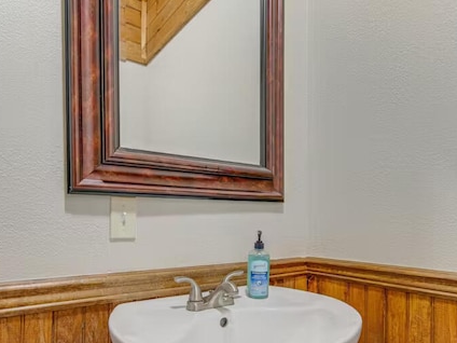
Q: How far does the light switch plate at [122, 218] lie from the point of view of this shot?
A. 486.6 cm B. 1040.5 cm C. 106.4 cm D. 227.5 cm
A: C
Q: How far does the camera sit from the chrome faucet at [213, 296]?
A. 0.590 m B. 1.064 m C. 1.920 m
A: B
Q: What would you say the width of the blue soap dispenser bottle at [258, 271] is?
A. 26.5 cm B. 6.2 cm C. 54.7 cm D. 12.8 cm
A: B
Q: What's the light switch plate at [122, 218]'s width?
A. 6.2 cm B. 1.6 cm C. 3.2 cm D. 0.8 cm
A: A
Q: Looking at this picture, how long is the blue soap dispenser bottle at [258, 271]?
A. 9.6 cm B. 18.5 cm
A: B
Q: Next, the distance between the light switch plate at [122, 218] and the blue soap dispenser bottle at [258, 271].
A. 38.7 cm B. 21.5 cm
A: A
